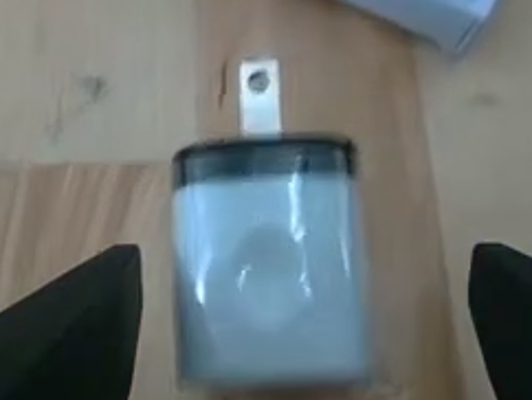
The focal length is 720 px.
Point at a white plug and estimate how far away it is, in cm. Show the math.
Location: (269, 264)
Edge pixels: (172, 228), (361, 220)
Size in pixels = √((361 - 172)² + (228 - 220)²) = 189 px
True size ≈ 2.7 cm
Distance from the camera = focal length · true size / size in pixels = 720 · 2.7 / 189 = 10.3 cm
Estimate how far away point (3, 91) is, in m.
0.136
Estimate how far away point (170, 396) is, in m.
0.118
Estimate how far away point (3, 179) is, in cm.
12.9
